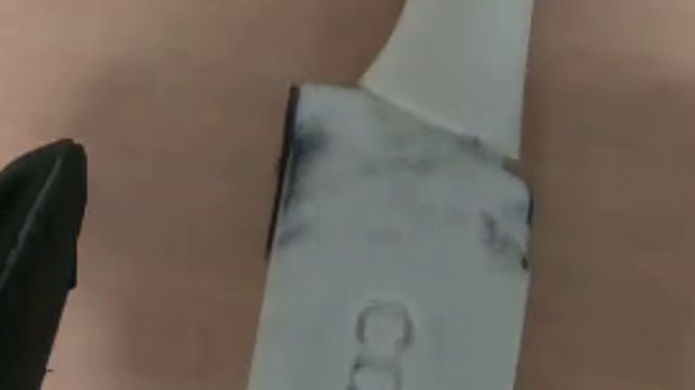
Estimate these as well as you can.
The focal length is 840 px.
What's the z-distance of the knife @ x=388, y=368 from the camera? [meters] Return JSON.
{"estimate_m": 0.137}
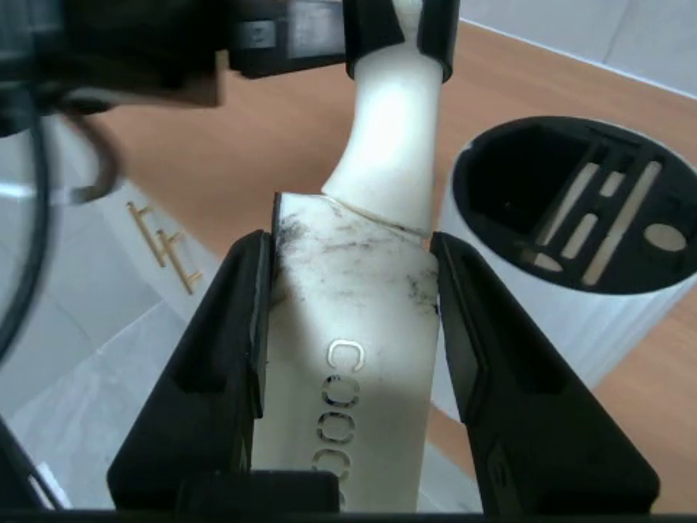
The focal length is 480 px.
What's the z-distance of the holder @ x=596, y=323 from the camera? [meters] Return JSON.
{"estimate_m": 0.258}
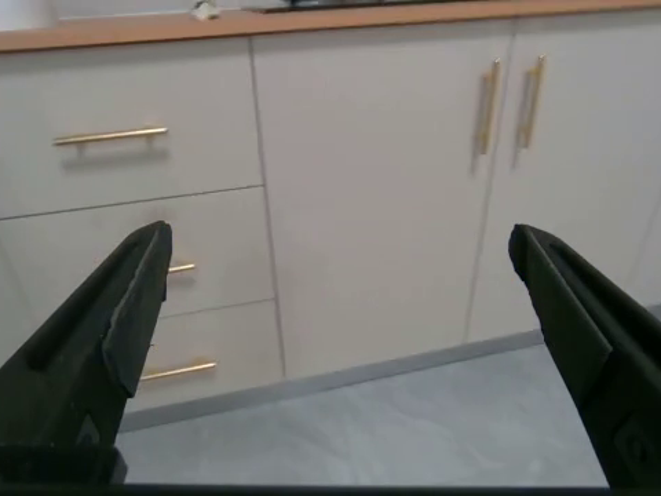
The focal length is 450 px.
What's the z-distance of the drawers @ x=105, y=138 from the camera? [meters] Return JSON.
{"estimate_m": 0.629}
